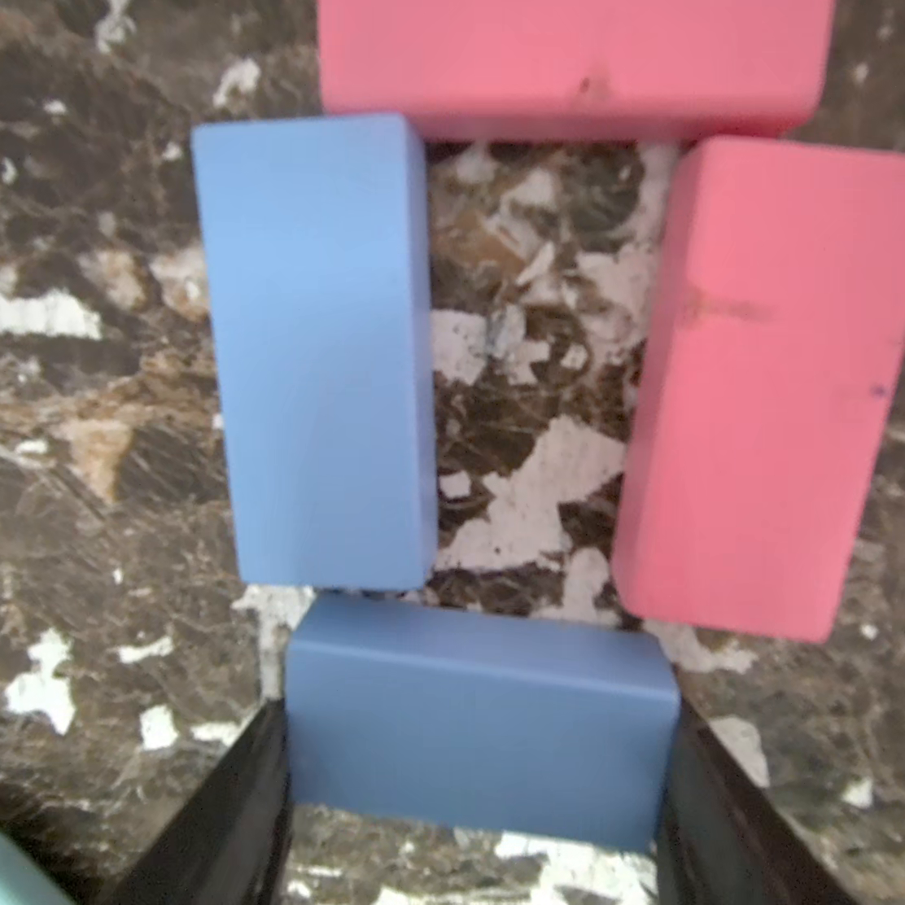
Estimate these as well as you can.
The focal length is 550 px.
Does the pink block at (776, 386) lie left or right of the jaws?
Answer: right
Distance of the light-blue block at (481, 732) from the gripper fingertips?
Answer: 0.011 meters
